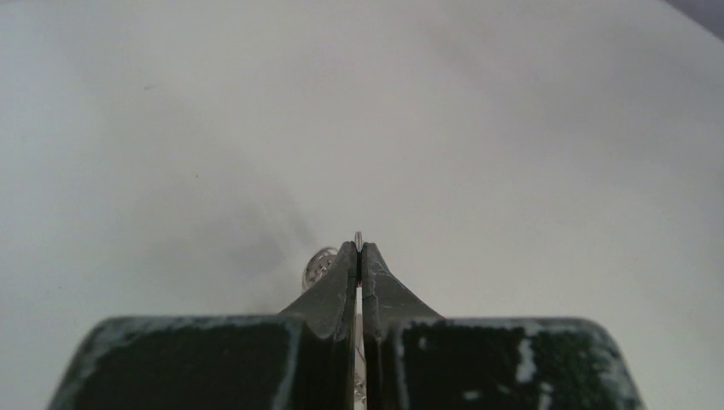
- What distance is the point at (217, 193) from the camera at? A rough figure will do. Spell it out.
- three hundred four millimetres
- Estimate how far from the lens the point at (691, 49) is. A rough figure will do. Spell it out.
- four hundred seventy millimetres
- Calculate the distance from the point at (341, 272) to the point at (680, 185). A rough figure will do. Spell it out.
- four hundred thirteen millimetres
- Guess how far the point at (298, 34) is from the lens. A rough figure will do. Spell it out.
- four hundred millimetres
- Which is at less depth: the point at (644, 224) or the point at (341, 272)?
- the point at (341, 272)
